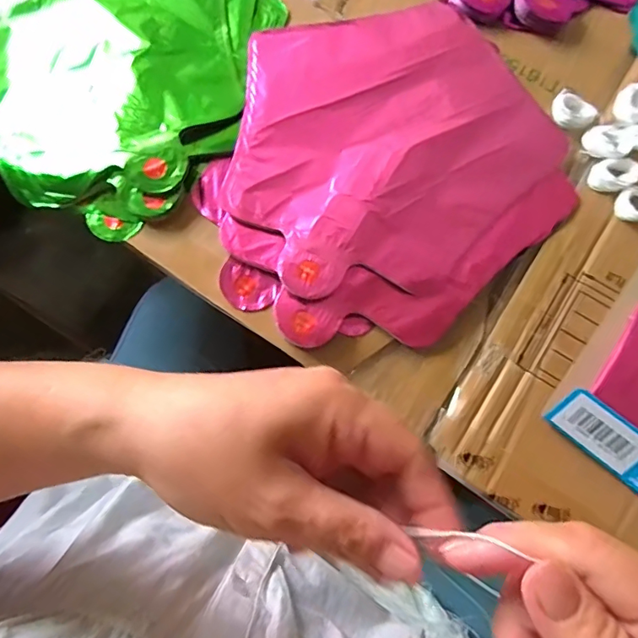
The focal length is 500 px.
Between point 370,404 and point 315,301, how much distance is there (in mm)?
142

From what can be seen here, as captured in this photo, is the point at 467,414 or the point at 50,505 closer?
the point at 467,414

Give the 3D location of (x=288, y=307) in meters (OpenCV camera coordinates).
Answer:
(-0.021, -0.008, 0.324)

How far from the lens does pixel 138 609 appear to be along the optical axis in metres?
0.270

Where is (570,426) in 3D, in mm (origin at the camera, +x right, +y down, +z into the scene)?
(151, 64, 317)

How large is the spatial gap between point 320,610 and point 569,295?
287 millimetres

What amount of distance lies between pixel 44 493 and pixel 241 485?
0.348m

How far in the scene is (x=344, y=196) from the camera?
1.126 feet

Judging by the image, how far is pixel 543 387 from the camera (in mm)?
332

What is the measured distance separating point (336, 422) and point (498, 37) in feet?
1.207

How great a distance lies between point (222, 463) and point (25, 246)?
96.7cm

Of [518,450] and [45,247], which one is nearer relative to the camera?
[518,450]

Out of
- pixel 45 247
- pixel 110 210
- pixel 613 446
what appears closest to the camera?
pixel 613 446

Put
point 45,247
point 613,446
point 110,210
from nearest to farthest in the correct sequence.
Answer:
point 613,446 < point 110,210 < point 45,247

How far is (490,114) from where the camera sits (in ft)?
1.200

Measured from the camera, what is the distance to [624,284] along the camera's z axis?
0.349 metres

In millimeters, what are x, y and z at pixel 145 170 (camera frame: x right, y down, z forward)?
(-122, -105, 338)

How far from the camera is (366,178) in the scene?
1.144 feet

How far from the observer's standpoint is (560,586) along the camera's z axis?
16.3cm

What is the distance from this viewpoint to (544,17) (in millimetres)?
389

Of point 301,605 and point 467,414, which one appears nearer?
point 467,414

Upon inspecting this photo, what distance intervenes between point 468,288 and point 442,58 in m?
0.183

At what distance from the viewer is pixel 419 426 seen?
330 millimetres
